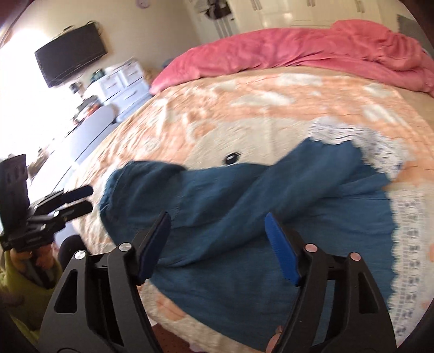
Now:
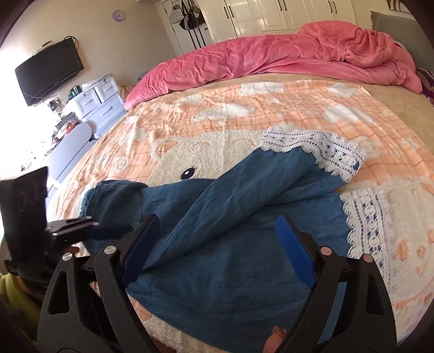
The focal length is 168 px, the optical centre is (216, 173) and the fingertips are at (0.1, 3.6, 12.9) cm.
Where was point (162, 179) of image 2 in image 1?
[202, 162]
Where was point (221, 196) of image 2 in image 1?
[279, 184]
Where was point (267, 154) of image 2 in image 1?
[316, 145]
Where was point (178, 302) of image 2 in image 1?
[225, 303]
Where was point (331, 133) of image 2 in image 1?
[374, 131]
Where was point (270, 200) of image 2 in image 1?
[327, 192]
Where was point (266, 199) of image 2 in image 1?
[324, 191]
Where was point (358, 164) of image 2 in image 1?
[402, 165]
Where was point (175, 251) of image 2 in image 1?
[224, 243]
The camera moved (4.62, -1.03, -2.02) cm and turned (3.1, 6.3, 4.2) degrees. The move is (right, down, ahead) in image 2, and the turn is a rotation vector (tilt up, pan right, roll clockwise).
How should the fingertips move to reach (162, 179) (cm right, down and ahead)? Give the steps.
Same point in image 1: (202, 162)
Lens distortion: too large to triangulate
Estimated depth ~ 31.8 cm
Right of the camera ~ -10.7 cm
Down from the camera ~ 1.1 cm
Offset = (right, down, depth) - fingertips = (-10.7, 1.1, 31.8) - (0.1, 3.6, 12.9) = (-10.8, -2.5, 18.9) cm
Between the fingers? no
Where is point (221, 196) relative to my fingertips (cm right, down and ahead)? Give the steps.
Same point in image 1: (279, 184)
Lens distortion: too large to triangulate
Estimated depth ~ 21.0 cm
Right of the camera = (x - centre x) * depth / focal length = (221 - 216) * 21.0 / 168 = 0.6 cm
Down from the camera = (y - centre y) * depth / focal length = (196 - 173) * 21.0 / 168 = 2.9 cm
Offset = (right, down, depth) - fingertips = (0.6, 2.9, 21.0) - (0.1, 3.6, 12.9) = (0.5, -0.7, 8.1) cm
Between the fingers? no
